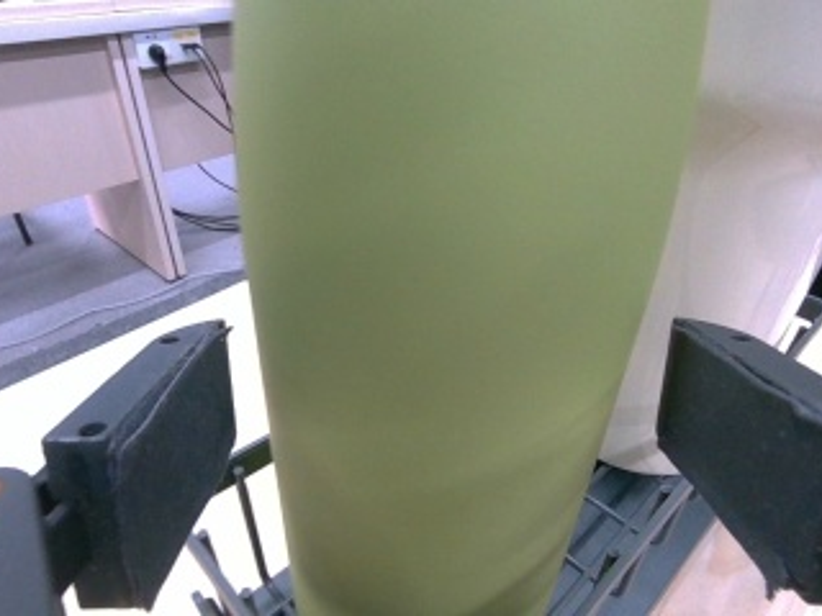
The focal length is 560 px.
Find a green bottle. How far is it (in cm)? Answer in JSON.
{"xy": [450, 257], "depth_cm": 6.7}
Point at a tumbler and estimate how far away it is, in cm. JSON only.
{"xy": [784, 165], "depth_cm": 14.3}
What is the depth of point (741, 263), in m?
0.161
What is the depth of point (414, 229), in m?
0.067
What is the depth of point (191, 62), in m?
1.476
